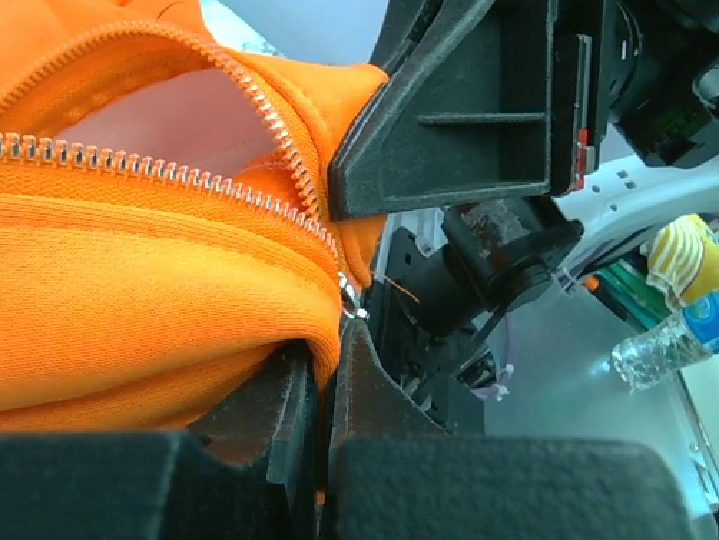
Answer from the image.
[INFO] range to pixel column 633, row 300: 85.5 centimetres
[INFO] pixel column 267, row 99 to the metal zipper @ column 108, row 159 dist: 5.0 centimetres
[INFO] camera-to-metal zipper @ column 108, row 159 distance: 9.5 centimetres
